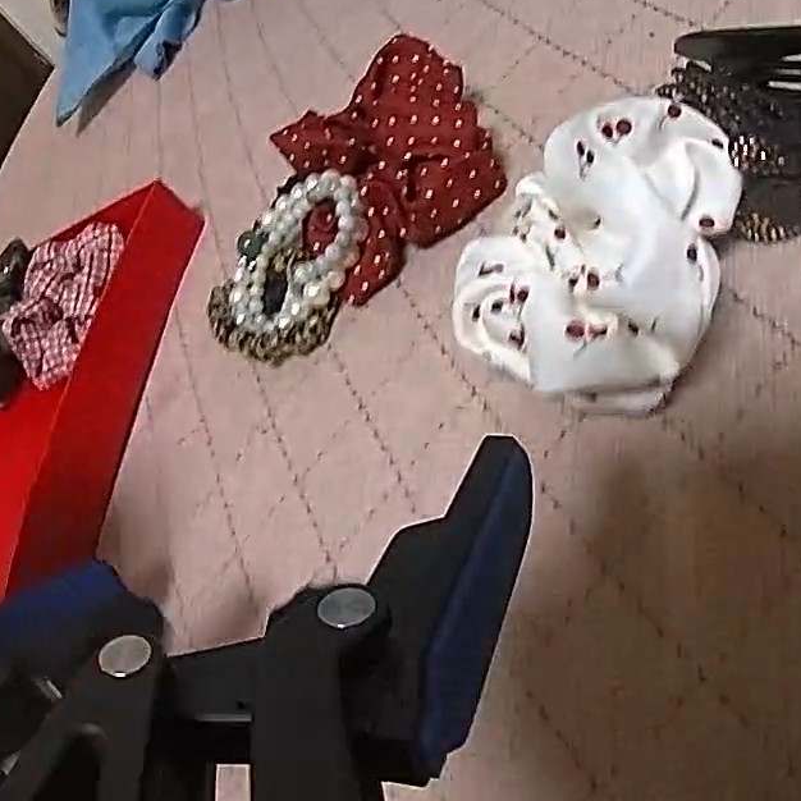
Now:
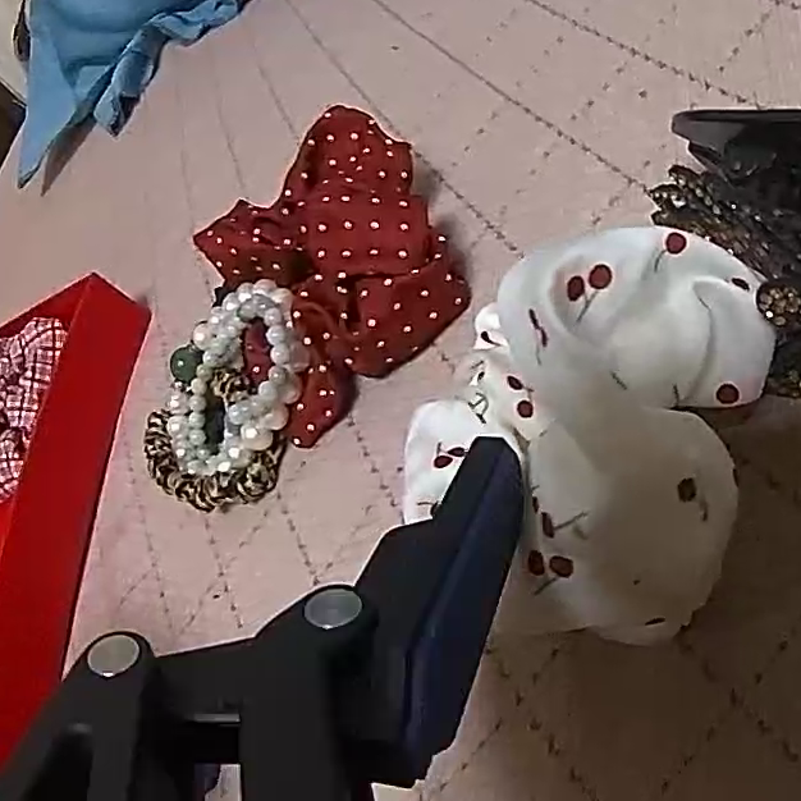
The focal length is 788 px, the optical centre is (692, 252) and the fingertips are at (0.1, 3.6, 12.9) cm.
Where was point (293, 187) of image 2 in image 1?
[363, 95]
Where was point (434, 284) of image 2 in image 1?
[481, 167]
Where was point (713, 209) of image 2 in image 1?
[701, 96]
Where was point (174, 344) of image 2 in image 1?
[236, 233]
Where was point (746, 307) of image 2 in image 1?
[721, 161]
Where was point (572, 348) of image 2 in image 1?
[601, 176]
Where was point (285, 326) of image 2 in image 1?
[351, 203]
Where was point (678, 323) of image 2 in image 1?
[673, 168]
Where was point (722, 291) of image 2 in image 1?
[704, 150]
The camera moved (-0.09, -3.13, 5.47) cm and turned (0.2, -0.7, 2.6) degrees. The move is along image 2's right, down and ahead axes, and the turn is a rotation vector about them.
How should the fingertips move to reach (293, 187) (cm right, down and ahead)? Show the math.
In image 1: (363, 95)
Lens distortion: too large to triangulate
Depth ≈ 21.3 cm
Right of the camera ≈ -11.9 cm
Down from the camera ≈ -1.9 cm
From the fingertips = (right, down, depth) - fingertips = (-11.9, -1.9, 21.3) - (0.1, 3.6, 12.9) = (-12.0, -5.5, 8.4) cm
Would closing now pinch that exact spot? no
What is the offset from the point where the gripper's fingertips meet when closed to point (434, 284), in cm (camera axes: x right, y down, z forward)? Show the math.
In image 1: (481, 167)
Lens distortion: small
Corrected for the turn = (481, 167) rotated by (-0.2, 0.7, -2.6) degrees = (488, 179)
Shift in y = 179 - 284 = -105 px
Pixels from centre = 179 - 252 = -73 px
Depth = (focal length · move down - pixels from centre · move ahead) / shift = (788 · (-3.13) - (-73) · 5.47) / (-105) = (-2466.44 - (-399.31)) / (-105) = -2067.13 / (-105) = 19.7 cm
Right of the camera ≈ -6.7 cm
Down from the camera ≈ 0.8 cm
From the fingertips = (right, down, depth) - fingertips = (-6.7, 0.8, 19.7) - (0.1, 3.6, 12.9) = (-6.8, -2.8, 6.8) cm
Would closing now pinch that exact spot? no
